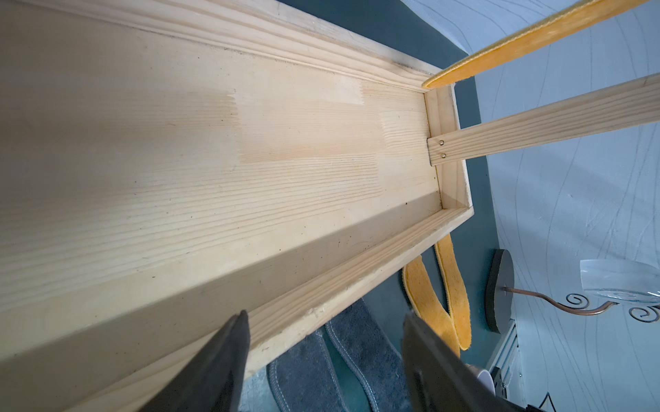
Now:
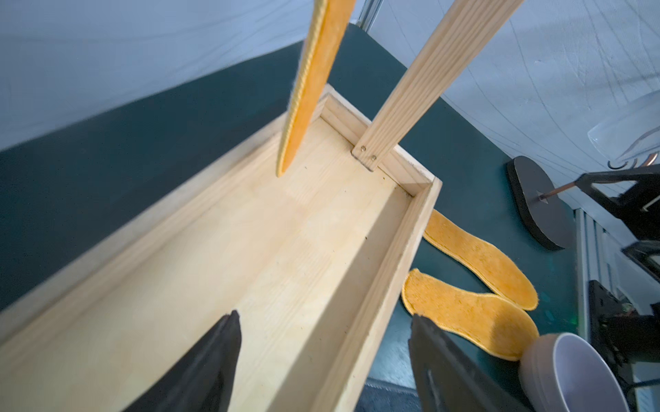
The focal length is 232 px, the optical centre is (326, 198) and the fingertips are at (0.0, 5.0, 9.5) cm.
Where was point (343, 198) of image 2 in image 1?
[407, 162]
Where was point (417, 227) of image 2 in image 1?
[440, 231]
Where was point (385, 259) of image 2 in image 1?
[409, 230]
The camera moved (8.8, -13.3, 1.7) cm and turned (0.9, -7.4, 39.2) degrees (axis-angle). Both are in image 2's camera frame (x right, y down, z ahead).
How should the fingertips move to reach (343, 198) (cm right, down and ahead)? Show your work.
Same point in image 1: (407, 162)
Lens distortion: small
Without the rotation = (407, 162) rotated by (-0.9, 7.4, -39.2) degrees = (397, 109)
Parallax in y = 109 − 198 = -89 px
Pixels from centre = 109 − 198 = -89 px
Depth = (focal length × move down − pixels from centre × move ahead) ÷ parallax = (232 × (-13.3) − (-89) × 1.7) ÷ (-89) = (-3085.6 − (-151.3)) ÷ (-89) = -2934.3 ÷ (-89) = 33.0 cm
Right of the camera = (x − centre x) × depth ÷ focal length = (343 − 326) × 33.0 ÷ 232 = 2.4 cm
Down from the camera = (y − centre y) × depth ÷ focal length = (198 − 198) × 33.0 ÷ 232 = 0.0 cm
Offset = (right, down, depth) − fingertips = (2.4, 0.0, 33.0) − (0.0, 5.0, 9.5) = (2.4, -5.0, 23.5) cm
Is that point where the fingertips would close? no
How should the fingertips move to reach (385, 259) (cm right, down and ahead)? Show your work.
Same point in image 1: (409, 230)
Lens distortion: small
Without the rotation = (409, 230) rotated by (-0.9, 7.4, -39.2) degrees = (445, 162)
Parallax in y = 162 − 259 = -97 px
Pixels from centre = 162 − 198 = -36 px
Depth = (focal length × move down − pixels from centre × move ahead) ÷ parallax = (232 × (-13.3) − (-36) × 1.7) ÷ (-97) = (-3085.6 − (-61.2)) ÷ (-97) = -3024.4 ÷ (-97) = 31.2 cm
Right of the camera ≈ 7.9 cm
Down from the camera ≈ 7.7 cm
Offset = (right, down, depth) − fingertips = (7.9, 7.7, 31.2) − (0.0, 5.0, 9.5) = (7.9, 2.7, 21.7) cm
Is that point where the fingertips would close? no
